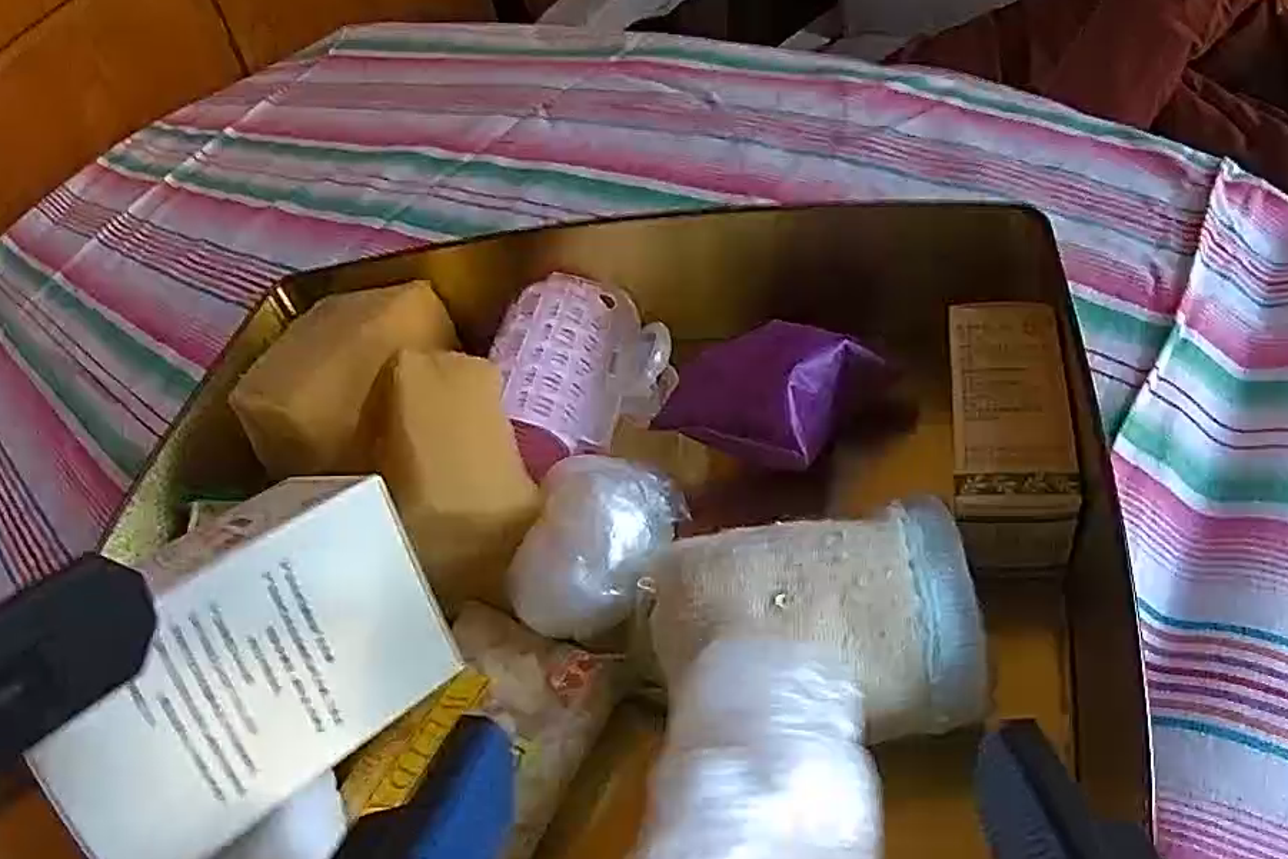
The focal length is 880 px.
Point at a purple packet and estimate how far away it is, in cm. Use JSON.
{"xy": [778, 390], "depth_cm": 23.0}
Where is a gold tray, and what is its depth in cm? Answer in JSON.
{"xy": [1107, 583], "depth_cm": 17.0}
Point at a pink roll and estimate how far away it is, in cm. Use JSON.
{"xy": [571, 355], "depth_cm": 25.6}
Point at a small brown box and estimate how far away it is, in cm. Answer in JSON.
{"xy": [1014, 412], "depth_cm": 21.2}
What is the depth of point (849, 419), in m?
0.27
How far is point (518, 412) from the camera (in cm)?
24.2
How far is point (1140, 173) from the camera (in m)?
0.33
